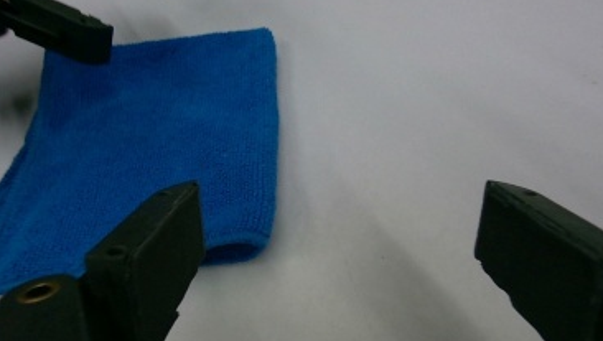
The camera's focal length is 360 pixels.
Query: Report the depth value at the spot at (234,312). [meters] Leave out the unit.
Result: 0.153
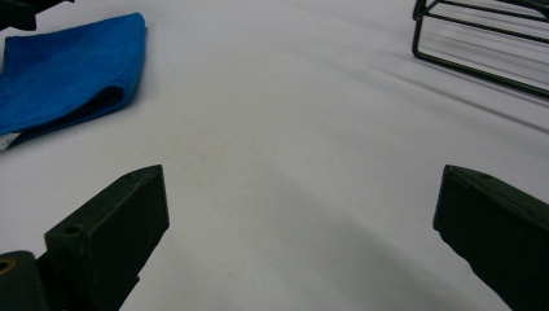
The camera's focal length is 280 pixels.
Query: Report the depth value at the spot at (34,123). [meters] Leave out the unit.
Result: 0.227
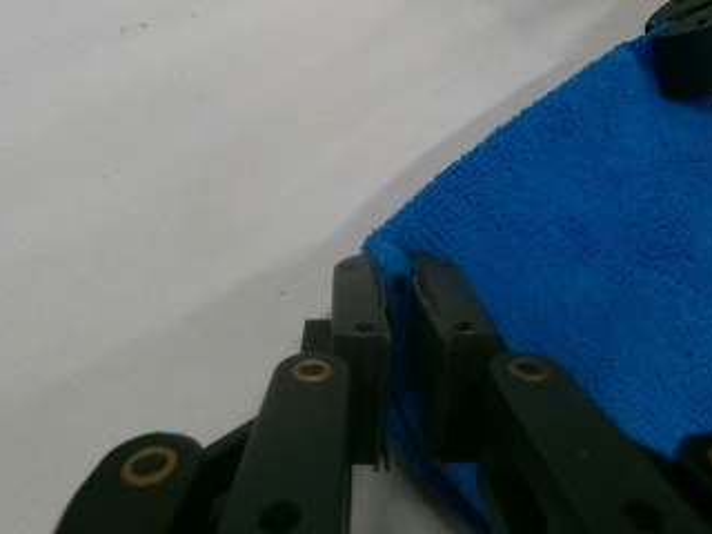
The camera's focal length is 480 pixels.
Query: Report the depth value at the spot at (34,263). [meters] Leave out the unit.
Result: 0.102
